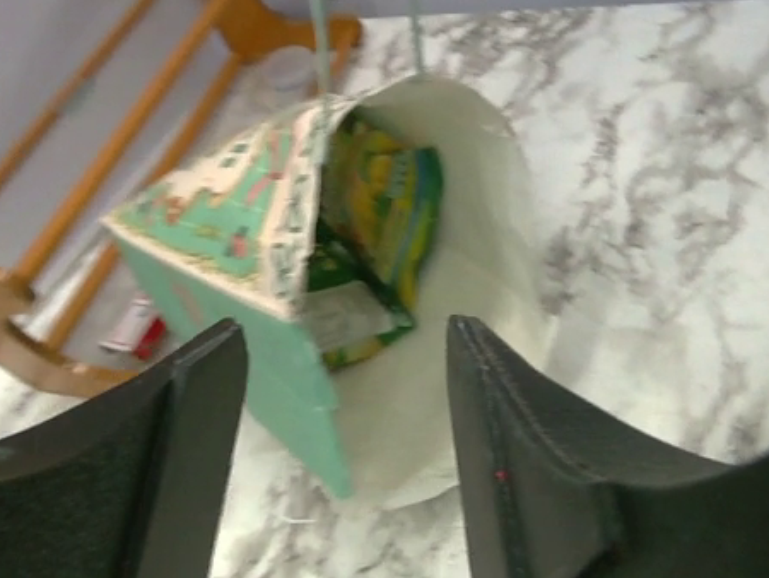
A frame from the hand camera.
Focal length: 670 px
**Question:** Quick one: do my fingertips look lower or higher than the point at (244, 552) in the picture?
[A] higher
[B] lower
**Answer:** [A] higher

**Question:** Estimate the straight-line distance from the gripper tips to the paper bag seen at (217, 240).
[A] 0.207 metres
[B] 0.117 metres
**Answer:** [A] 0.207 metres

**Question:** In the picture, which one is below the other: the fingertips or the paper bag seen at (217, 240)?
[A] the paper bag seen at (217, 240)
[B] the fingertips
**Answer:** [B] the fingertips

